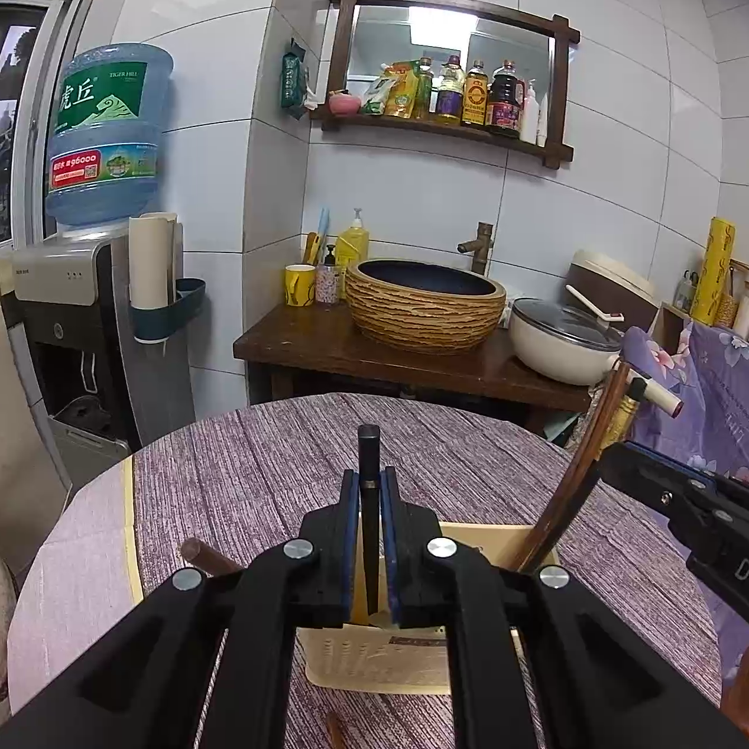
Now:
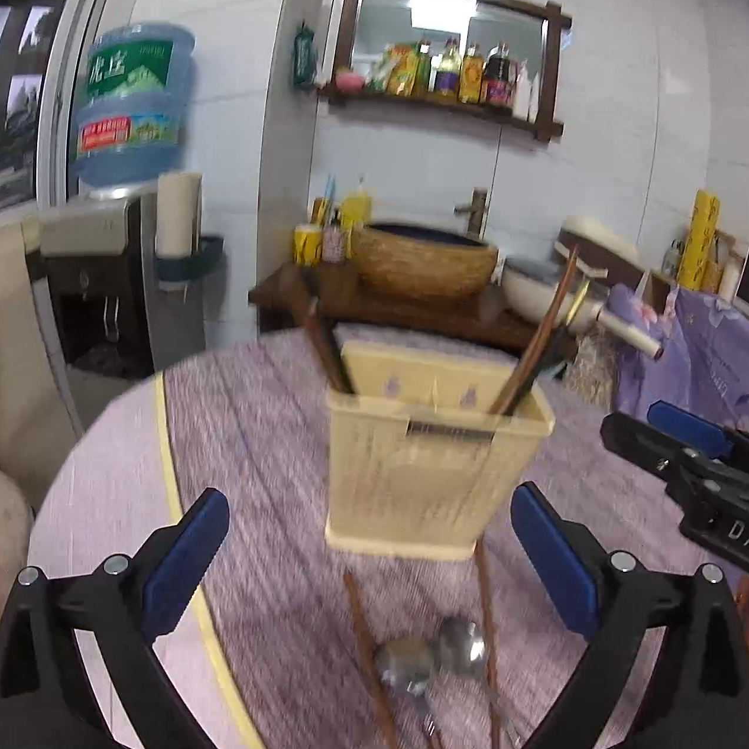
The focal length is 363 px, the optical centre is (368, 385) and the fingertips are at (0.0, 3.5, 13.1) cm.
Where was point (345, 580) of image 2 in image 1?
[328, 721]
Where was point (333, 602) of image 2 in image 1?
[315, 743]
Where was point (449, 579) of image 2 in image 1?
[439, 716]
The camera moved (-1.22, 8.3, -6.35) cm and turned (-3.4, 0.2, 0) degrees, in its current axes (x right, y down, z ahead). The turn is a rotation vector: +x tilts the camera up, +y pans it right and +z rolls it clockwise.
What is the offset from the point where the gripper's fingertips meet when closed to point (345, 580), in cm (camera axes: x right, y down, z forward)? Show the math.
Match in image 1: (328, 721)
Lens distortion: too large to triangulate
Depth ≈ 25.5 cm
Right of the camera ≈ -1.8 cm
Down from the camera ≈ 15.3 cm
Offset = (right, down, depth) − fingertips = (-1.8, 15.3, 25.5) − (0.0, 3.5, 13.1) = (-1.8, 11.8, 12.4) cm
Is that point where the fingertips would close? no
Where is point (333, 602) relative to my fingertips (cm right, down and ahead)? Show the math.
Match in image 1: (315, 743)
Lens distortion: too large to triangulate
Depth ≈ 23.9 cm
Right of the camera ≈ -2.7 cm
Down from the camera ≈ 16.4 cm
Offset = (right, down, depth) − fingertips = (-2.7, 16.4, 23.9) − (0.0, 3.5, 13.1) = (-2.7, 12.9, 10.8) cm
Is that point where the fingertips would close? no
